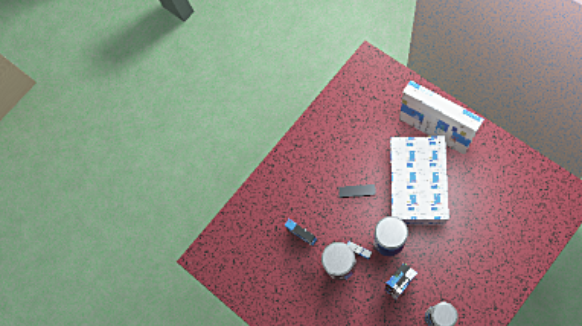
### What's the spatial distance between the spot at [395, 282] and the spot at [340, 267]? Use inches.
5 in.

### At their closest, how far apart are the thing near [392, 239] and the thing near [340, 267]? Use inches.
2 in.

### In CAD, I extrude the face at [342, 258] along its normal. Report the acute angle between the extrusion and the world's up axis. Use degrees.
0°.

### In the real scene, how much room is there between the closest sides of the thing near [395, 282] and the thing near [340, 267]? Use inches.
3 in.

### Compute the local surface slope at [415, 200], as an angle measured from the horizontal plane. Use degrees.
0°.

